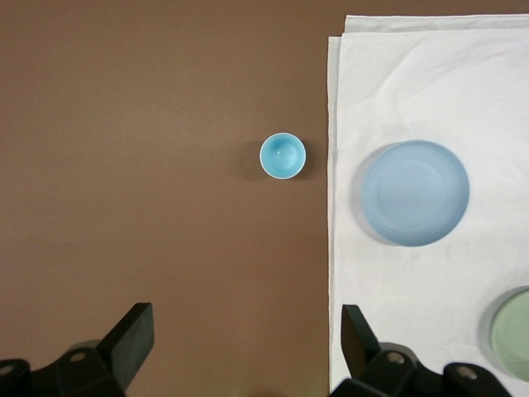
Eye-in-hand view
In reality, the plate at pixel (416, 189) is 8 inches wide.
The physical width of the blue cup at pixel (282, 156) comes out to 3 inches.
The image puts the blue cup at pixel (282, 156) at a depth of 24 inches.
